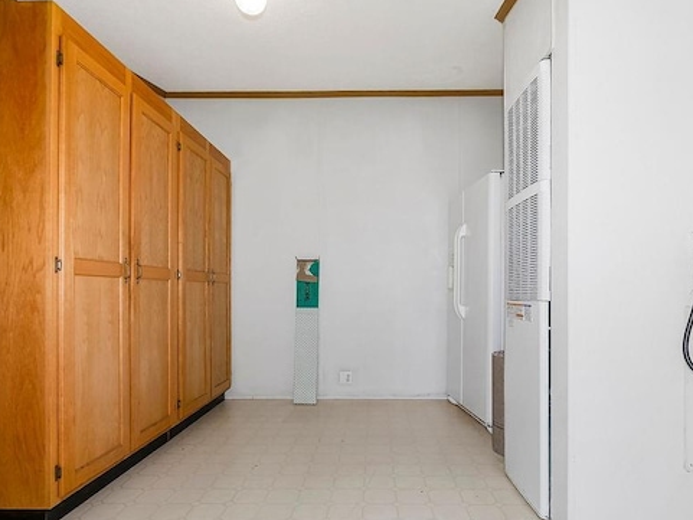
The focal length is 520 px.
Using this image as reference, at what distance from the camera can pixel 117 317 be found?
2.79 m

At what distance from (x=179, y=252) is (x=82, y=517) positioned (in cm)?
175

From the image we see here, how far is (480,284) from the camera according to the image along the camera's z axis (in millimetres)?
3887

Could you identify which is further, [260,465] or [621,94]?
[260,465]

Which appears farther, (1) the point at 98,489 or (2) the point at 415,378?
(2) the point at 415,378

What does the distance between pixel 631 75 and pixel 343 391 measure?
140 inches

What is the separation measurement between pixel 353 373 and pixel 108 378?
2534 mm

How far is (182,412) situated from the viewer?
12.0 feet

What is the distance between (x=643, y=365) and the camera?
2048 millimetres

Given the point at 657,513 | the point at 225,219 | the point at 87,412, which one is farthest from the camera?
the point at 225,219

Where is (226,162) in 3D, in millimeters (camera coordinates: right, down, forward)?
(-1087, -891, 4818)

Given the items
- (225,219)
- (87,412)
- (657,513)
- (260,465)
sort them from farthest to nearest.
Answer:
1. (225,219)
2. (260,465)
3. (87,412)
4. (657,513)

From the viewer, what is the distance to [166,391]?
3.40m

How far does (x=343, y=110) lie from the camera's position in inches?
195

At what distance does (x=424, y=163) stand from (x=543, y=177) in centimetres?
262

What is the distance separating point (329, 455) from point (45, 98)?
2.44 m

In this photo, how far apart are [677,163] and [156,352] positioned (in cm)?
296

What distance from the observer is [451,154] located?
4.89 m

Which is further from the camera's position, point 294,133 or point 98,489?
point 294,133

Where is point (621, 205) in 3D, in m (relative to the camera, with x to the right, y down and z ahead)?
(1.12, -0.22, 2.09)

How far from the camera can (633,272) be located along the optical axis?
208 centimetres

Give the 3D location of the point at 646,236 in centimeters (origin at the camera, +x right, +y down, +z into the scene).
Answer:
(122, -9, 207)

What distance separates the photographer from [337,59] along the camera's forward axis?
411cm
